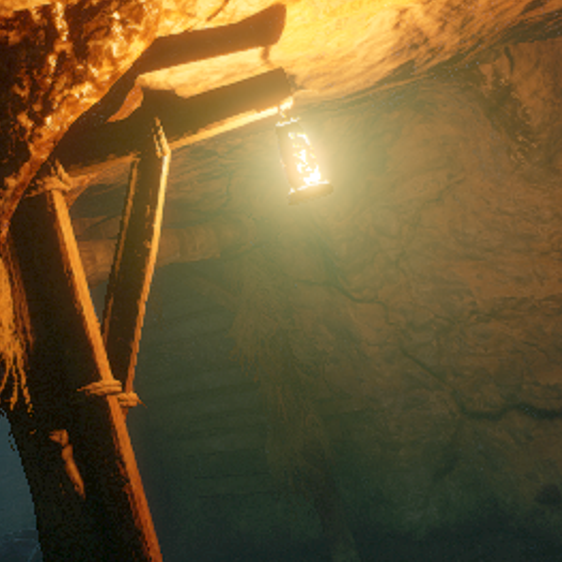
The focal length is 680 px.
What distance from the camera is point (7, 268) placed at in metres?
3.14

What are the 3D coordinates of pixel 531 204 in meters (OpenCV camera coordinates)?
(2.24, -0.74, 6.60)

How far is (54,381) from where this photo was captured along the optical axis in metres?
3.22

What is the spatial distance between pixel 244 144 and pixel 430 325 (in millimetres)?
2910

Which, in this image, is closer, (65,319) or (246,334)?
(65,319)

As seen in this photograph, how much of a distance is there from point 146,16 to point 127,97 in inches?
41.8

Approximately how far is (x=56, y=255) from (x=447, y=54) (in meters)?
3.24

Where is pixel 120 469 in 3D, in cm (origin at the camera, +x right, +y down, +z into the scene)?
(-77, 87, 323)

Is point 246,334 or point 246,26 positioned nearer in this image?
point 246,26

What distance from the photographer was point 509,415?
7.48m

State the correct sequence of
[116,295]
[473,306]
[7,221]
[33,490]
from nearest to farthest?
[7,221], [33,490], [116,295], [473,306]

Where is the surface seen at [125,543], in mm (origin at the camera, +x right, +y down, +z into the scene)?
(-743, 1206, 3225)

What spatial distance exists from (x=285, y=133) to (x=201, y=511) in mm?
6989

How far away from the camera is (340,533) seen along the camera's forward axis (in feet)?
25.9

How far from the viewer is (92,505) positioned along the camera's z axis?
323cm

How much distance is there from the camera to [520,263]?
6.88m

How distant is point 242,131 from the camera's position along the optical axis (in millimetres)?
5923

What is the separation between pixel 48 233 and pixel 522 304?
5.11 metres

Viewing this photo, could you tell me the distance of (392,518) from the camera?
8.47m

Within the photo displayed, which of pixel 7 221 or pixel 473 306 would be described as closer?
pixel 7 221

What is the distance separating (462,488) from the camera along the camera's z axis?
26.7 ft

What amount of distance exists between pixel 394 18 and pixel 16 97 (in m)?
2.13

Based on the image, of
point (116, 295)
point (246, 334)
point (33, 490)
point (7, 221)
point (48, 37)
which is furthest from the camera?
point (246, 334)
